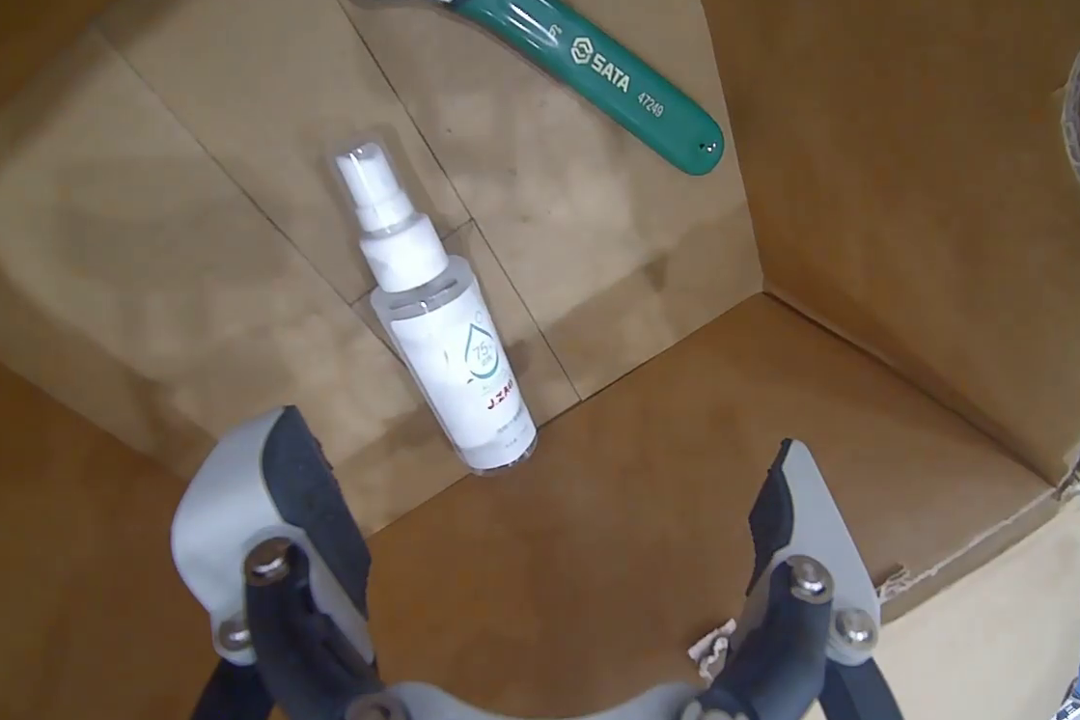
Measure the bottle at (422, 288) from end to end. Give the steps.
Real size ≈ 13.7 cm
Endpoints: (353, 149), (511, 465)
Size in pixels = √((511 − 353)² + (465 − 149)²) = 353 px
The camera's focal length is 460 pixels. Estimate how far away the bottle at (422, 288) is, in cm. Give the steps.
Depth = focal length × real size / size in pixels = 460 × 13.7 / 353 = 17.9 cm
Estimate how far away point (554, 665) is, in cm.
16.5
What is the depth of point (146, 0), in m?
0.115
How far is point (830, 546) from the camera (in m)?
0.092
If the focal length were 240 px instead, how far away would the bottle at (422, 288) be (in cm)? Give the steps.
Depth = focal length × real size / size in pixels = 240 × 13.7 / 353 = 9.3 cm
